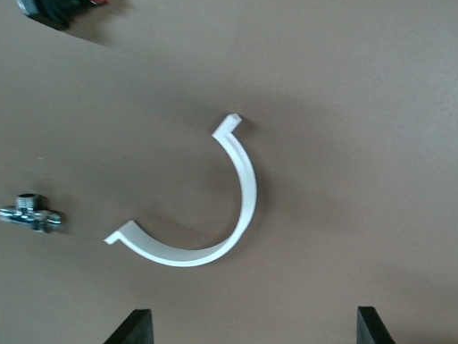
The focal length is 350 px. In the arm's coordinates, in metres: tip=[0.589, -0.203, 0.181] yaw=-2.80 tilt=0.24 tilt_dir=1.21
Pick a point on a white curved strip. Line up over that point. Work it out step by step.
White curved strip: at (136, 239)
Spot straight below the gripper: (297, 197)
Error right in the image ≈ -0.169 m
Error up in the image ≈ -0.046 m
Image right, in the arm's axes = (cos(yaw), sin(yaw)) = (cos(-2.80), sin(-2.80)) = (-0.942, -0.335)
Image up, in the arm's axes = (-sin(yaw), cos(yaw)) = (0.335, -0.942)
Move = error right · image right + error up · image up = -0.169 · (-0.942, -0.335) + (-0.046) · (0.335, -0.942) = (0.144, 0.100) m
Target = tip + move = (0.589, -0.203) + (0.144, 0.100) = (0.733, -0.103) m
Length of the move = √(0.144² + 0.100²) = 0.175 m
Already lined up (within 0.02 m)? 0.175 ≥ 0.02, so no
